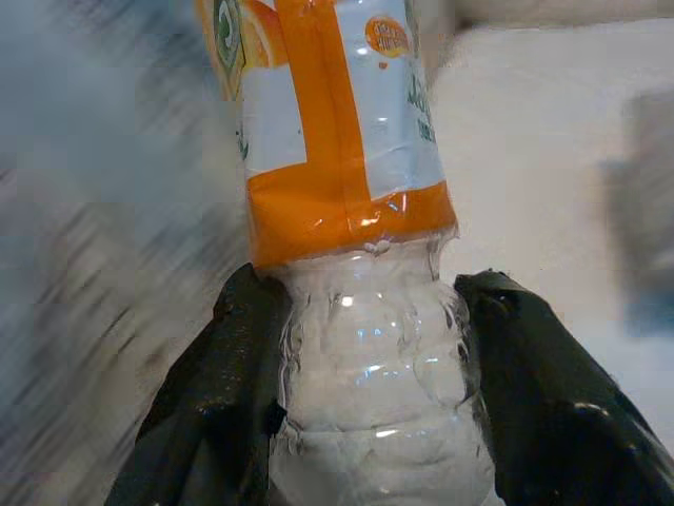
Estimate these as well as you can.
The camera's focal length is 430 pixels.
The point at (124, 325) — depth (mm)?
241mm.
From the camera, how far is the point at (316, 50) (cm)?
7.9cm.
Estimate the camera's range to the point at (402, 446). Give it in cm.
6.7cm.
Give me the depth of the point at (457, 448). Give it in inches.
2.7in.
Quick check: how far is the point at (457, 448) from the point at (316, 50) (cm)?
7.4cm.
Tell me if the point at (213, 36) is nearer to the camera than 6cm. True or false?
False.
